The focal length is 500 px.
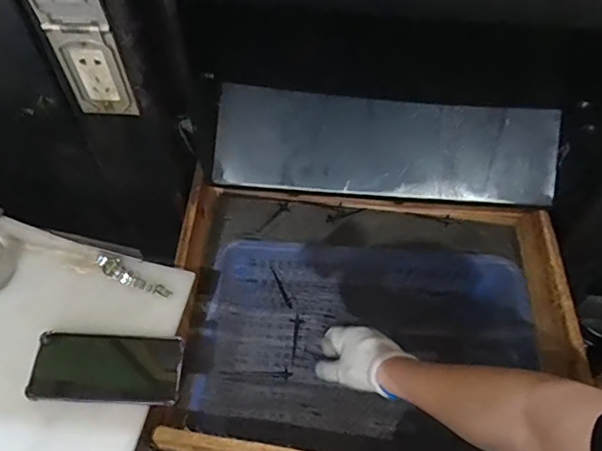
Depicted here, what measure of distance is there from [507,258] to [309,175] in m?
0.333

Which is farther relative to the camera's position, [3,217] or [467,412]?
[3,217]

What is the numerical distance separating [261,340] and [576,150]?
1.633 feet

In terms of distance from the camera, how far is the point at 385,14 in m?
0.533

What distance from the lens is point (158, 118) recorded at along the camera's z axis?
615 millimetres

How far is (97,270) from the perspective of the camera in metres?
0.592

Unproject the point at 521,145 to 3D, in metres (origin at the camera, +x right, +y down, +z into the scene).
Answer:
(0.309, -0.112, 0.728)

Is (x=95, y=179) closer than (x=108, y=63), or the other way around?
(x=108, y=63)

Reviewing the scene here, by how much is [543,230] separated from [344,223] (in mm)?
291

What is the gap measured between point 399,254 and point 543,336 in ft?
0.771

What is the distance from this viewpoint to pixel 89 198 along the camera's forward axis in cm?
73.3

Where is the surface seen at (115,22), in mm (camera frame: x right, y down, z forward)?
(-185, -202, 508)

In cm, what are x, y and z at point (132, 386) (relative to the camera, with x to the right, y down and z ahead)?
(-19.1, 18.2, 55.4)

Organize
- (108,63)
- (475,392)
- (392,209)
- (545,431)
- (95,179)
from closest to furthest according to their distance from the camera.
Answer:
(545,431) < (475,392) < (108,63) < (95,179) < (392,209)

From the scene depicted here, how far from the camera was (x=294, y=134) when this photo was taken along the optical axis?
73.7 cm

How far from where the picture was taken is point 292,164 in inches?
29.11

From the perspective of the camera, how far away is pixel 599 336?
36.81 inches

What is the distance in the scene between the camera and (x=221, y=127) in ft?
2.323

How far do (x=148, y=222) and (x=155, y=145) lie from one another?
168 millimetres

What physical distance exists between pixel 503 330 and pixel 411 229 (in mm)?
206

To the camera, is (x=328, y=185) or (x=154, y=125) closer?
(x=154, y=125)

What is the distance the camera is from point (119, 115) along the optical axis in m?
0.602

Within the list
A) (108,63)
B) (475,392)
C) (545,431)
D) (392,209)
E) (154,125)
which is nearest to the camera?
(545,431)
